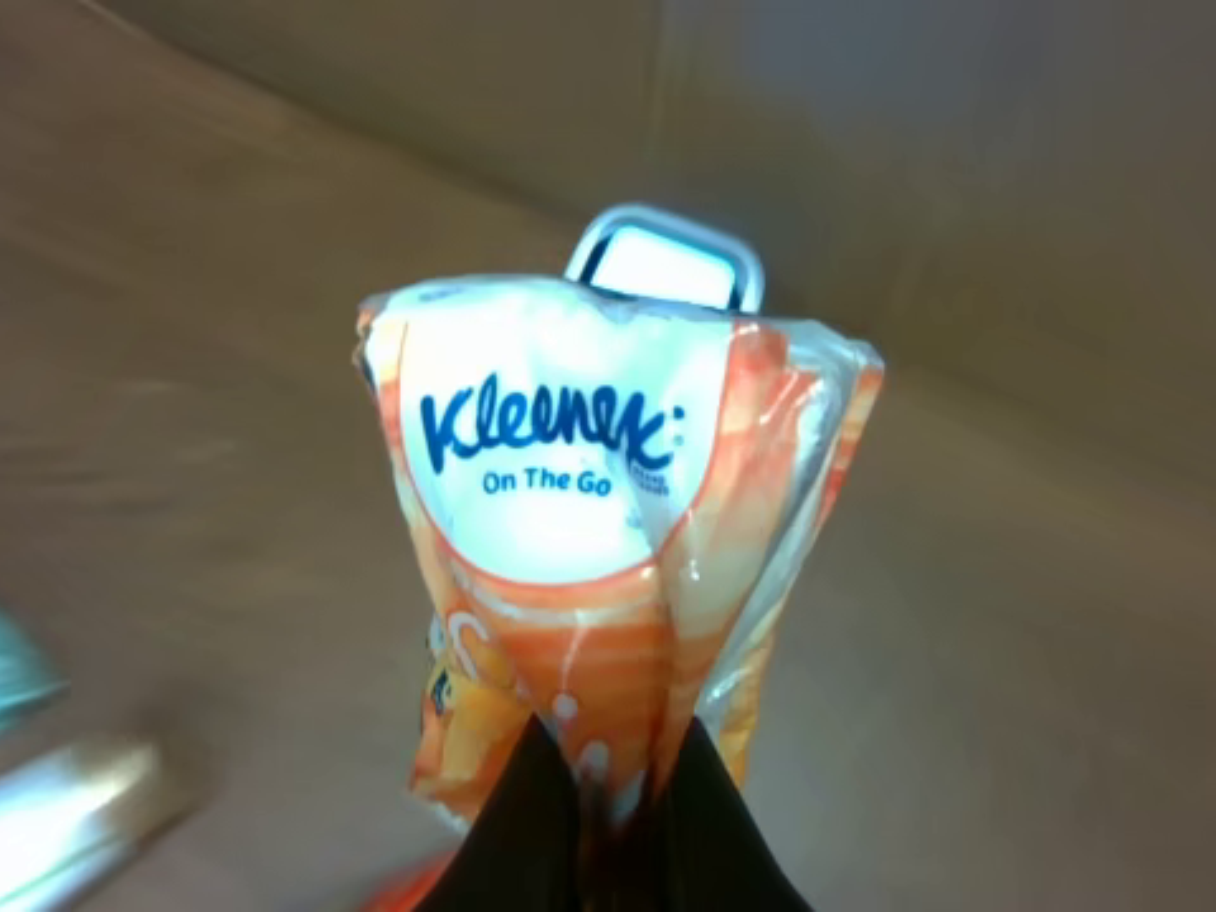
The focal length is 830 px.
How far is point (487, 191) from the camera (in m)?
0.496
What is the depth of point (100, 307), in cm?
43.8
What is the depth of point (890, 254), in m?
0.415
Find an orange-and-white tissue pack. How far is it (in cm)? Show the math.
Position in the image: (624, 431)
Endpoints: (619, 300), (628, 811)
Apparent size = sqrt((628 - 619)^2 + (811 - 300)^2) = 511 px
Real size: about 4.9 cm
Distance from the camera = focal length * real size / apparent size = 830 * 4.9 / 511 = 8.0 cm
